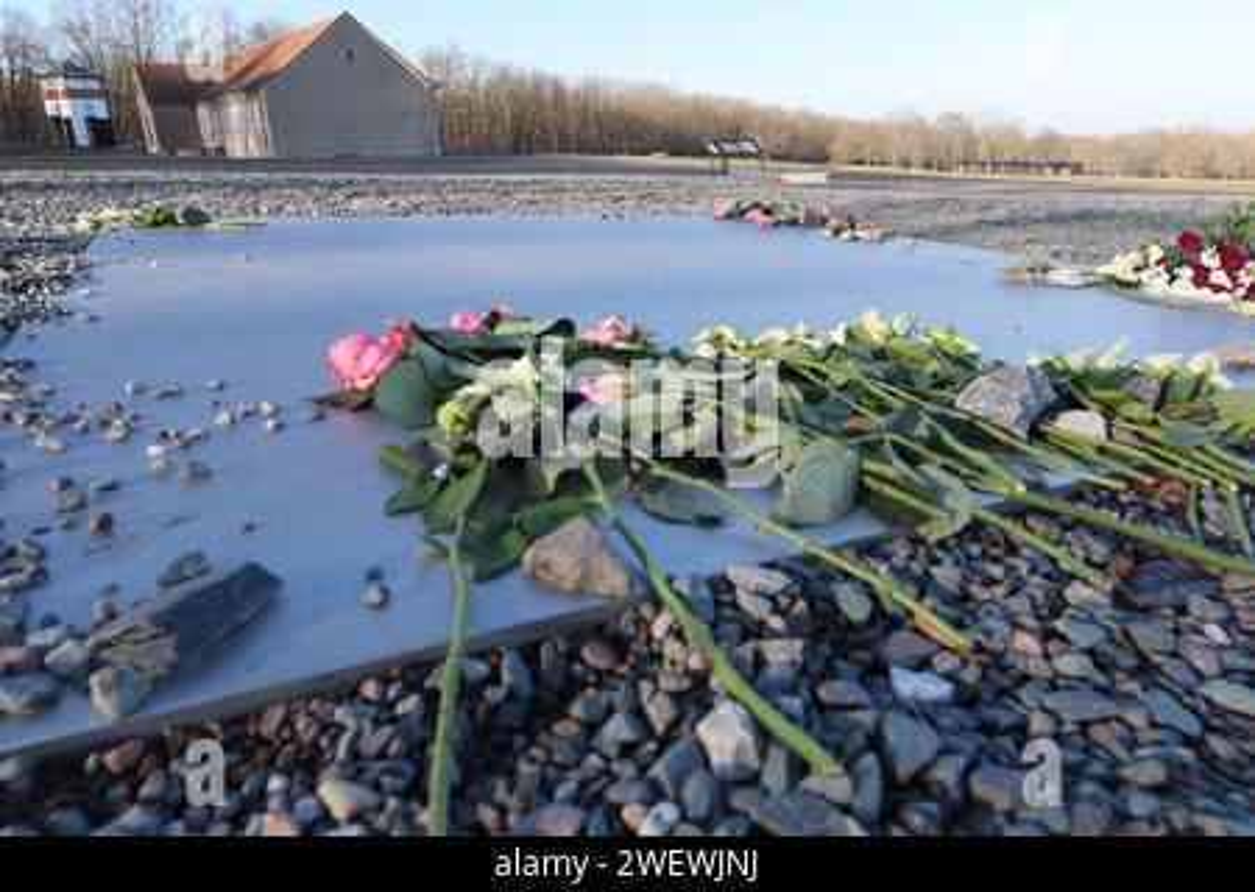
Which of the bouquet of roses at <799, 218> and the pebble at <732, 742> is at the greater distance from the camera?
Answer:
bouquet of roses
How wide is the gray stone at <185, 623> from the gripper's point of view in metres? A rough figure will do. Just the number.
Answer:
0.04
Any idea how wide the pebble at <732, 742> is in metres? A rough figure will do. Just the number.
Answer:
0.03
Judging by the image, how wide do you think the green leaf at <821, 486> is in metres? A rough figure will do. Just the number.
Answer:
0.05
